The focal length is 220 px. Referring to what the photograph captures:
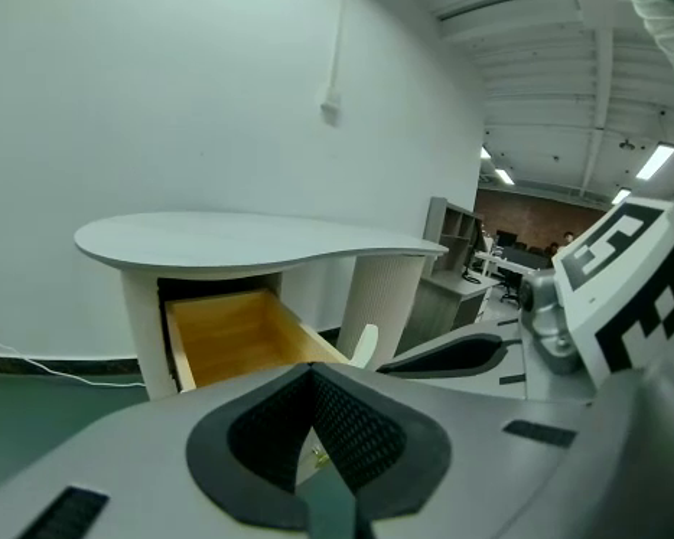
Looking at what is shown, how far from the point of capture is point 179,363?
227 millimetres

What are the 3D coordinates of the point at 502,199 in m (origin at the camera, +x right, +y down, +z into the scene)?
(4.220, -1.686, 4.781)

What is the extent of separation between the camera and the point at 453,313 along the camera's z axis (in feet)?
4.77

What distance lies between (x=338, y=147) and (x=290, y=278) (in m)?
0.67

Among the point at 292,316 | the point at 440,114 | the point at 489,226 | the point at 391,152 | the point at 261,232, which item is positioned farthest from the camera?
the point at 489,226

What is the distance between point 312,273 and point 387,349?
1.640ft

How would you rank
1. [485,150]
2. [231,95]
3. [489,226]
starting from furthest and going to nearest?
[489,226]
[485,150]
[231,95]

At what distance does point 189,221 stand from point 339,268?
0.81 meters

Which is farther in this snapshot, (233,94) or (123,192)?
(233,94)

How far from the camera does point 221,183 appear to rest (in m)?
0.70

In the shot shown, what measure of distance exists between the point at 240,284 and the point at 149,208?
49.7cm

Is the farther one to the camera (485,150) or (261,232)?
(485,150)

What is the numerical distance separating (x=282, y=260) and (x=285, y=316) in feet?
0.51

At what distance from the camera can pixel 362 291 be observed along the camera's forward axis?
0.87m

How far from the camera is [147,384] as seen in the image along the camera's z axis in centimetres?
37.6

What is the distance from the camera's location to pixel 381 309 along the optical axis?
85.5 centimetres

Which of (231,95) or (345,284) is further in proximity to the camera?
(345,284)

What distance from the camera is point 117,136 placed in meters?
0.42

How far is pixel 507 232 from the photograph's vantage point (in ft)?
15.22

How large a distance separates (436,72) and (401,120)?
624 mm

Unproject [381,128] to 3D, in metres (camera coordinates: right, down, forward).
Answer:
(0.261, -0.755, 1.054)

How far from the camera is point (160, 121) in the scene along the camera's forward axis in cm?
49.7

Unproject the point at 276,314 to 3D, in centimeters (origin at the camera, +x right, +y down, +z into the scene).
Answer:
(-12.4, 9.6, 43.5)
